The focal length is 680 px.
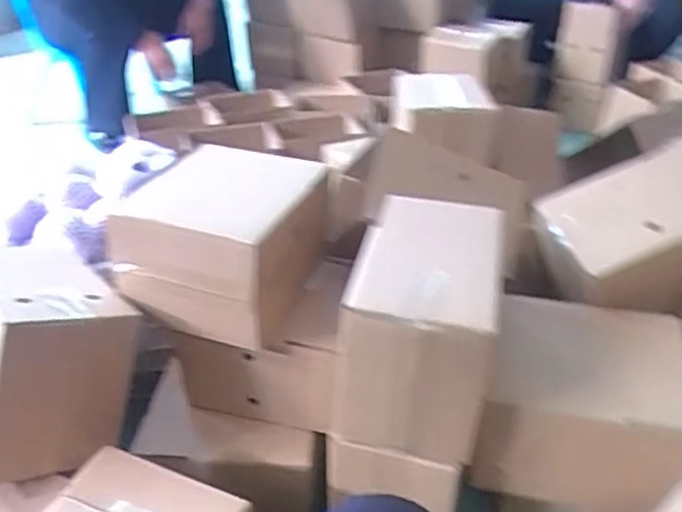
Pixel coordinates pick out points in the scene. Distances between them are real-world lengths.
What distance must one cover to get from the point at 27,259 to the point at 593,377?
2.420 feet

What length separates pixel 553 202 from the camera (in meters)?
1.011

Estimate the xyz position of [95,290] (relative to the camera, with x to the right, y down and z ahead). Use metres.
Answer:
(-0.319, 0.045, 0.882)

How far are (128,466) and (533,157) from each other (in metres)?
1.047

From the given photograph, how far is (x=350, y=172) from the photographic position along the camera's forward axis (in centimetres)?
114.0

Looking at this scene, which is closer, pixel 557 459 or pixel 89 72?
pixel 557 459

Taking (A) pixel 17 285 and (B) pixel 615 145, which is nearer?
(A) pixel 17 285

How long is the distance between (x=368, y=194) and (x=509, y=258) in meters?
0.263

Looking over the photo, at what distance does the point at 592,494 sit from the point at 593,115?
1.722 metres

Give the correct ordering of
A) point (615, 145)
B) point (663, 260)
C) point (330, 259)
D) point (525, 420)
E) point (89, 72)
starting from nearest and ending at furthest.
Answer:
point (525, 420)
point (663, 260)
point (330, 259)
point (615, 145)
point (89, 72)

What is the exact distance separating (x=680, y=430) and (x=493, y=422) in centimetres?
20.6

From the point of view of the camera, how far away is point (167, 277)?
33.00 inches

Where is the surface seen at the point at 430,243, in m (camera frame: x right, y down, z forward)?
(0.107, -0.015, 0.813)

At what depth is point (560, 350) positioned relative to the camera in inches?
33.12

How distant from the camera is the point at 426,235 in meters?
0.821

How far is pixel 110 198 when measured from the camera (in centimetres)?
120.0

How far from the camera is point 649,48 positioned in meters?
2.508

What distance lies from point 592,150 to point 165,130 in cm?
106.4

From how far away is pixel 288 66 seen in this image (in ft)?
8.055

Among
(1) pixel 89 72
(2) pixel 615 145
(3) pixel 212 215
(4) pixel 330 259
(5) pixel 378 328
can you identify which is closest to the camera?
(5) pixel 378 328

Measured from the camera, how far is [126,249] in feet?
2.802

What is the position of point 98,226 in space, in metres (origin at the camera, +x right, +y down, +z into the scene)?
(-0.404, -0.049, 1.132)
